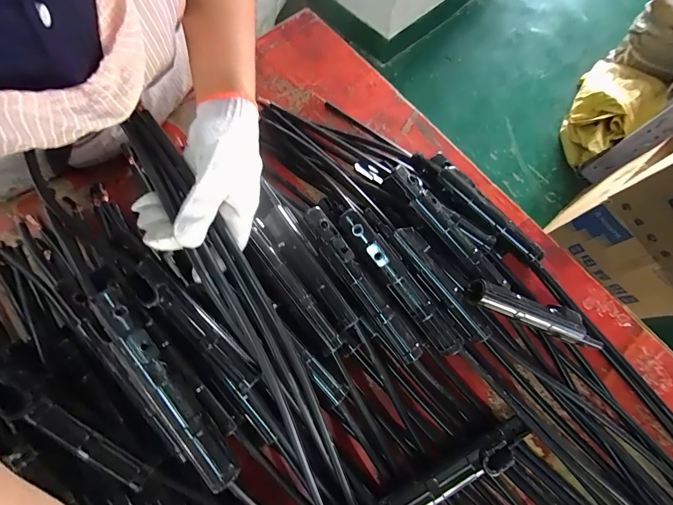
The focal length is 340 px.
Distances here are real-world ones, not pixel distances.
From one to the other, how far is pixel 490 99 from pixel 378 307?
147.9 centimetres

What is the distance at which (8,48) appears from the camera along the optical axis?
18.1 cm

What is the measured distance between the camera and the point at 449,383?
403 millimetres

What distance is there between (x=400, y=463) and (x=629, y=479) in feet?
0.850

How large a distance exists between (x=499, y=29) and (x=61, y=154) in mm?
1837

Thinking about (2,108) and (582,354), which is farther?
(582,354)

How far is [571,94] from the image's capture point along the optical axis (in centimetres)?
145.1

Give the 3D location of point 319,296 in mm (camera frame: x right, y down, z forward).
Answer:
(-19, 48, 360)

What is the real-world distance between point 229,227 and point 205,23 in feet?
0.623

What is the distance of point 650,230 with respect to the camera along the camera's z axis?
2.775ft

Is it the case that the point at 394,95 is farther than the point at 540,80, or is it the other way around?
the point at 540,80

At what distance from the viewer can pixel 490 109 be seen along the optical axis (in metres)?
1.461

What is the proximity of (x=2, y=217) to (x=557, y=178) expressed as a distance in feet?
5.348

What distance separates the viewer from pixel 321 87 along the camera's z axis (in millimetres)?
521

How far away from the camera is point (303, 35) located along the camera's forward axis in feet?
1.796

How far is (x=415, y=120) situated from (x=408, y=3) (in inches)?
40.27

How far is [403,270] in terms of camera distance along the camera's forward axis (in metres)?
0.365

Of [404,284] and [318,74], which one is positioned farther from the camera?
[318,74]

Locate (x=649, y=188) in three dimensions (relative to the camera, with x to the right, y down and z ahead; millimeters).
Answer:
(744, -152, 797)

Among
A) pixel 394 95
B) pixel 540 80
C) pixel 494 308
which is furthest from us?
pixel 540 80

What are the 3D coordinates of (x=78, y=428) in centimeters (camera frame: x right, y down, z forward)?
(-22.5, 15.4, 29.3)

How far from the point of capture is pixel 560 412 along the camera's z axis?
404 millimetres

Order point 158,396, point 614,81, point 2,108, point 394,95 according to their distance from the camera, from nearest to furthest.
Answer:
1. point 2,108
2. point 158,396
3. point 394,95
4. point 614,81
